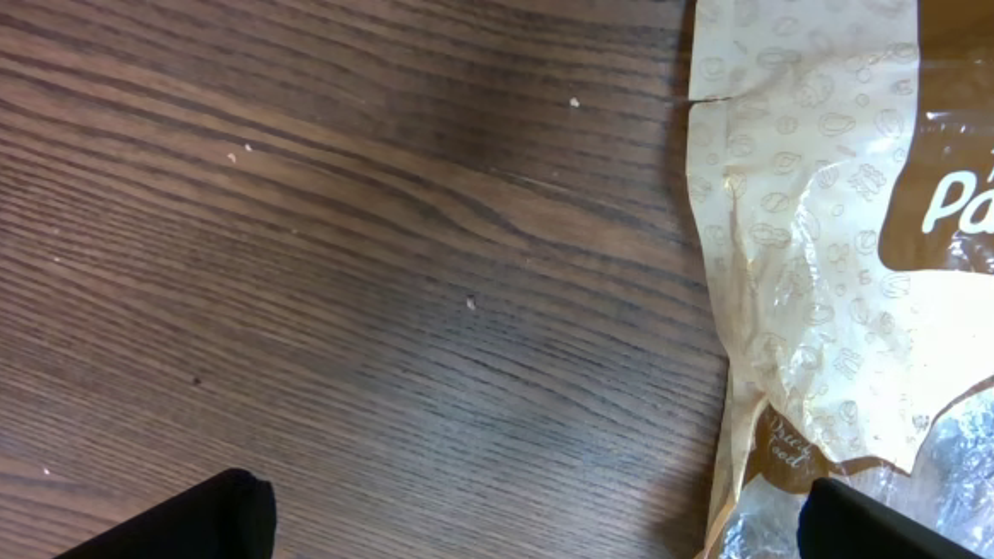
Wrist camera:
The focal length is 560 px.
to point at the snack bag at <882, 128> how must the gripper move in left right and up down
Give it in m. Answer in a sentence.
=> Aiming the tool tip at the snack bag at <882, 128> without moving forward requires 0.073 m to the right and 0.056 m up.
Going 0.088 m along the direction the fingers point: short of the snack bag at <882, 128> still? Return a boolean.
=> False
